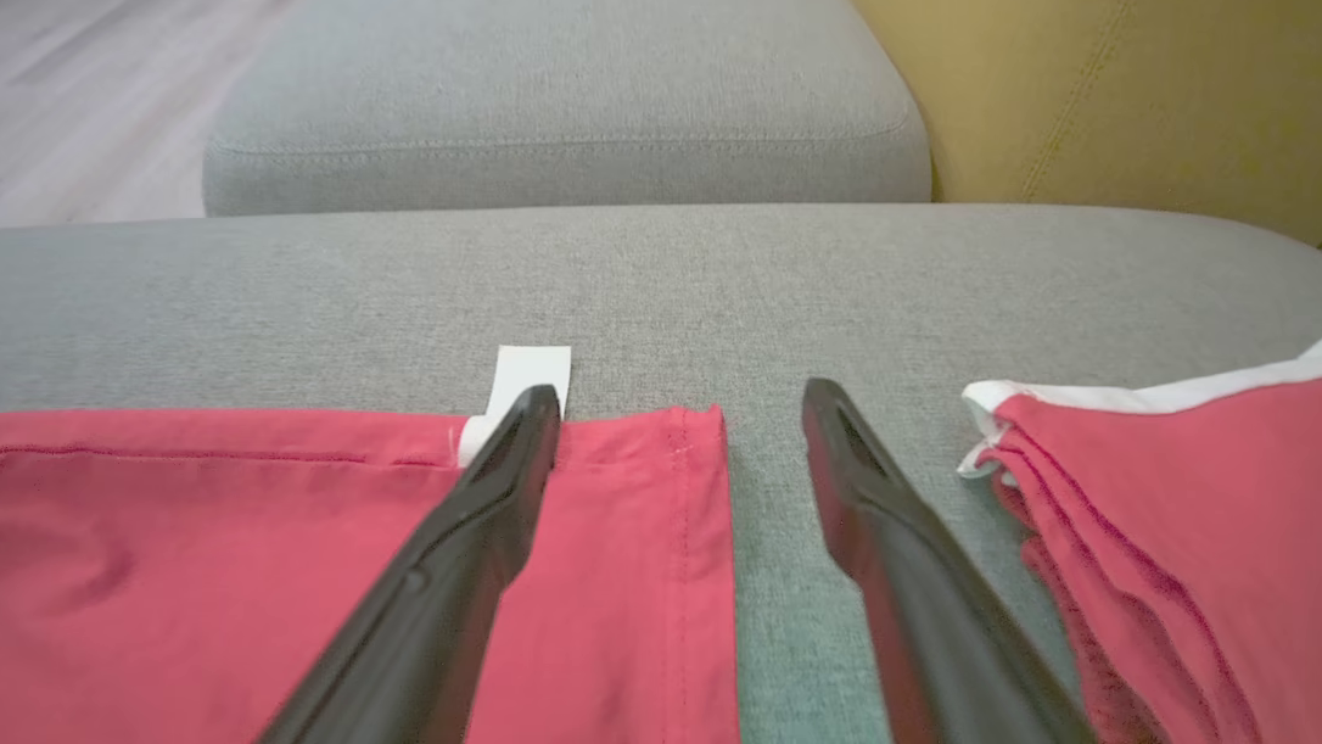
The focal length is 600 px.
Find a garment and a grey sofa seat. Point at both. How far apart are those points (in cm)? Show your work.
Garment: at (1230, 498), depth ≈ 14.1 cm
Grey sofa seat: at (586, 42), depth ≈ 44.7 cm
Difference in the image plane ≈ 33.5 cm
Depth difference = 44.7 − 14.1 = 30.6 cm
Total distance = √(difference in the image plane² + depth difference²) = √(33.5² + 30.6²) = 45.4 cm
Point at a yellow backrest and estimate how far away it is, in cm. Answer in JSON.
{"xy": [1159, 27], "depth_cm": 32.6}
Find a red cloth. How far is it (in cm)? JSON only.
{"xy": [141, 553], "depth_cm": 15.6}
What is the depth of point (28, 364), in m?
0.21
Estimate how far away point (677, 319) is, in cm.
23.2
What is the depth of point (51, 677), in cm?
13.4
